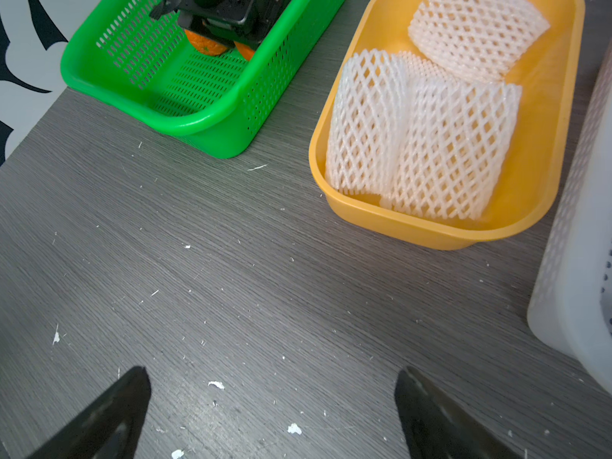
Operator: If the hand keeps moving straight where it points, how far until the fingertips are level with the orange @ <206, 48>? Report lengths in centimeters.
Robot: 36.3 centimeters.
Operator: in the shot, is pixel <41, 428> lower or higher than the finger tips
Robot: Lower.
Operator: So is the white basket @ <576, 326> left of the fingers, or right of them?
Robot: Right.
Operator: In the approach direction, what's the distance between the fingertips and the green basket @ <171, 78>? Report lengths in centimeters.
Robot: 37.7 centimeters.
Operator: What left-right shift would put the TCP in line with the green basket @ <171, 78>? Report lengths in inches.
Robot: Left 6.3 inches.
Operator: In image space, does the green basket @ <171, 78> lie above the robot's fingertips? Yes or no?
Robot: Yes.
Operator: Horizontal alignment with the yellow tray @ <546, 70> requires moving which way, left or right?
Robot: Right.
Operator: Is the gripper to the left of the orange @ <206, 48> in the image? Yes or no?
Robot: No.
